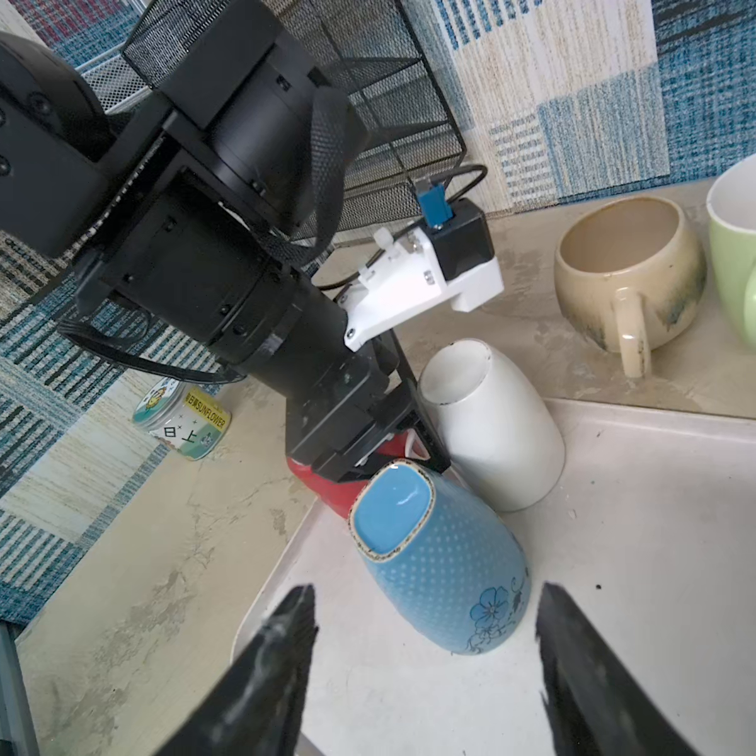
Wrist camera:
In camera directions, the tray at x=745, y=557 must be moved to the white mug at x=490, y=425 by 0.129 m to the left, 0.061 m up and 0.041 m forward.
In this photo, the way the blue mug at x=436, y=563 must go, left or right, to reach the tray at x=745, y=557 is right.
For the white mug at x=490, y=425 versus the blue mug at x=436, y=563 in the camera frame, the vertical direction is up.
